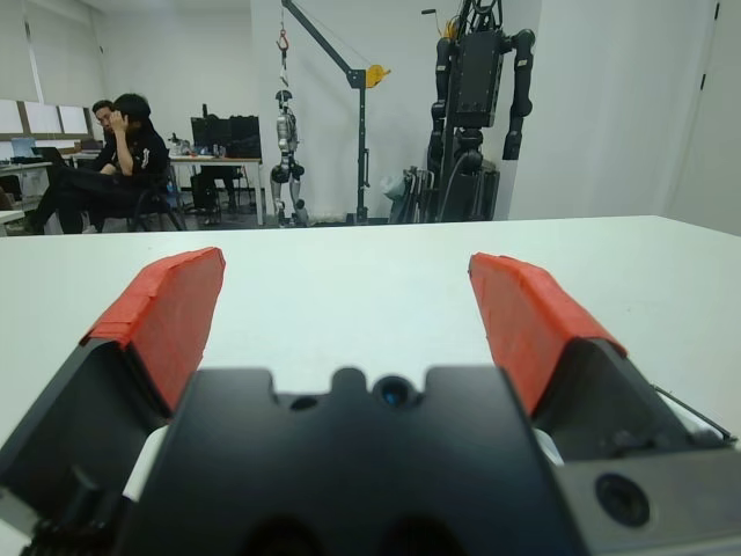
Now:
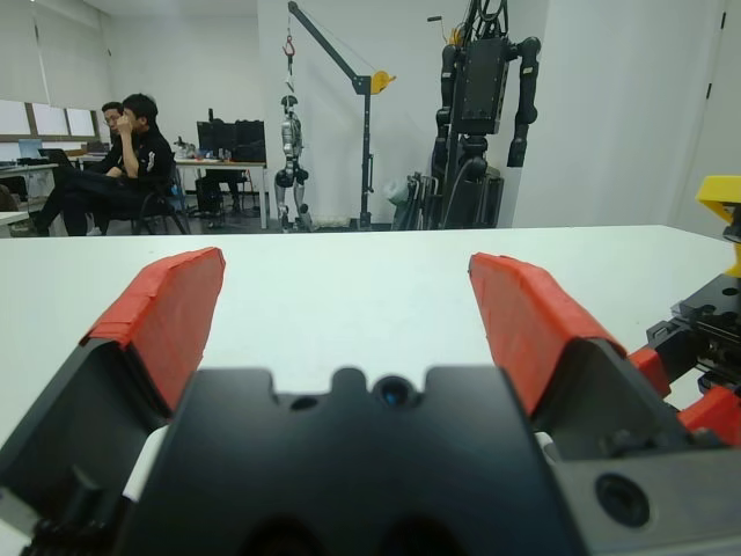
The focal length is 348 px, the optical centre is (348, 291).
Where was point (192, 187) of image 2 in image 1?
[187, 183]
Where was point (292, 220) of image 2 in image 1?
[288, 216]
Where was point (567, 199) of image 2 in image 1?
[563, 192]
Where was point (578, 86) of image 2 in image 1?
[573, 78]
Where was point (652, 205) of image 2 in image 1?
[647, 197]
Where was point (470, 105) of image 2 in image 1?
[465, 99]
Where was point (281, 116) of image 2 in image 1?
[277, 111]
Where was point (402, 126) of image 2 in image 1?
[397, 120]
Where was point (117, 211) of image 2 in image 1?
[112, 209]
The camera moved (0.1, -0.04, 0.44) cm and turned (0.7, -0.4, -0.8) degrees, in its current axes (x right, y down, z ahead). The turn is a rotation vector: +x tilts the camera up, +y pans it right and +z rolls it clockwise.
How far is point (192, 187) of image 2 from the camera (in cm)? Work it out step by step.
Same point in image 1: (187, 183)
Lens distortion: small
With the camera's turn undone = (187, 183) rotated by (-0.7, 0.4, 0.8) degrees = (192, 186)
Disparity in y = 186 - 187 = -1 px, too small to triangulate
Depth ≈ 380.3 cm
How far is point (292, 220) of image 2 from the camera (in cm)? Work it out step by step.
Same point in image 1: (288, 216)
Lens distortion: small
With the camera's turn undone = (288, 216) rotated by (-0.7, 0.4, 0.8) degrees = (292, 220)
Disparity in x = 292 - 292 = 0 px, too small to triangulate
Depth ≈ 343.6 cm
